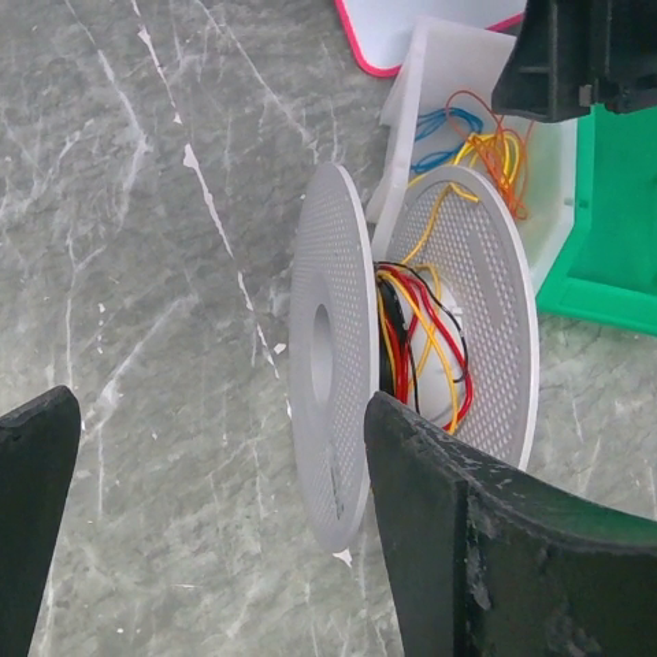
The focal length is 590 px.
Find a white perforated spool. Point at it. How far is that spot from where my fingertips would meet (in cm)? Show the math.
Where the fingertips would meet: at (220, 401), depth: about 14.9 cm
White perforated spool: at (333, 286), depth: about 26.9 cm
Forward = object depth - fingertip depth = 26.9 - 14.9 = 12.0 cm
Right of the fingertips: about 4.6 cm
Down from the fingertips: about -3.8 cm
Distance = sqrt(forward^2 + right^2 + down^2) = sqrt(12.0^2 + 4.6^2 + (-3.8)^2) = 13.4 cm
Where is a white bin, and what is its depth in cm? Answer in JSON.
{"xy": [457, 55], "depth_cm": 43.0}
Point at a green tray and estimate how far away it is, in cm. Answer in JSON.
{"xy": [654, 260], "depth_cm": 45.6}
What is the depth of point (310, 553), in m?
0.385
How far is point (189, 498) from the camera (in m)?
0.388
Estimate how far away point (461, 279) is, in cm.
28.5
